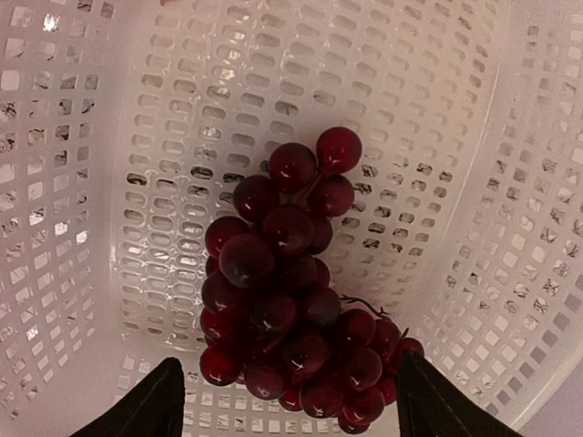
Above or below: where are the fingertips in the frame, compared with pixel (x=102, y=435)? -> above
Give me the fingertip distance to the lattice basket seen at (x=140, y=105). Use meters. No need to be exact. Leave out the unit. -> 0.13
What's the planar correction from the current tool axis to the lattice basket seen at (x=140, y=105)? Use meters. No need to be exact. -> 0.07 left; 0.08 up
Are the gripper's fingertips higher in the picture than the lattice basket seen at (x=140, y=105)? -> no
